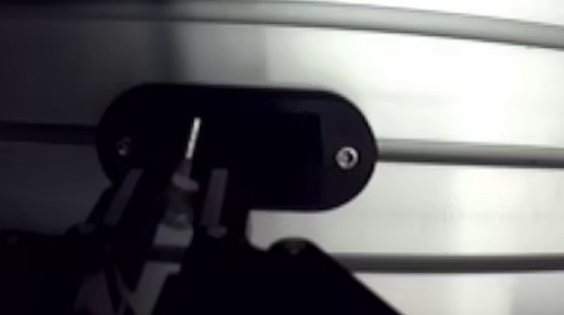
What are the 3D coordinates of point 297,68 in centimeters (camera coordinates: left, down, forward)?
(-0.6, -3.2, 20.8)

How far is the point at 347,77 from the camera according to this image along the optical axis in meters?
0.209

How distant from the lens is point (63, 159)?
219 millimetres

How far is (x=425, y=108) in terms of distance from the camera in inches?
8.39

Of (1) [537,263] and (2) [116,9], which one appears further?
(1) [537,263]

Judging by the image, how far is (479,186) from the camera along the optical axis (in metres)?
0.224

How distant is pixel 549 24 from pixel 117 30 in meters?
0.165

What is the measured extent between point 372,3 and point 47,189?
148mm

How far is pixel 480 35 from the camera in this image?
0.680 ft

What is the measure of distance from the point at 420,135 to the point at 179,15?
10.1 cm

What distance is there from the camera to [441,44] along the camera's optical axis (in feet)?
0.671

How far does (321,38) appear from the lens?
0.204 meters

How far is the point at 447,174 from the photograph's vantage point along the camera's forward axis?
22.1 cm

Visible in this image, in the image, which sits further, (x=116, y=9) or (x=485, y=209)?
(x=485, y=209)

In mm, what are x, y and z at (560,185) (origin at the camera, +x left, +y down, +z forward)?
(-118, 13, 224)

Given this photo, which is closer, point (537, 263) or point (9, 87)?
point (9, 87)

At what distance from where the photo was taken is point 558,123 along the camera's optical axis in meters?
0.215

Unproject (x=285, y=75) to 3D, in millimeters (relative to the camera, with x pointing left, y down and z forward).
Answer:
(-1, -30, 209)

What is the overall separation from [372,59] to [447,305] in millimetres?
115

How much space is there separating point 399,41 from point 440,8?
0.065ft

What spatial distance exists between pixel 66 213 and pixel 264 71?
102mm
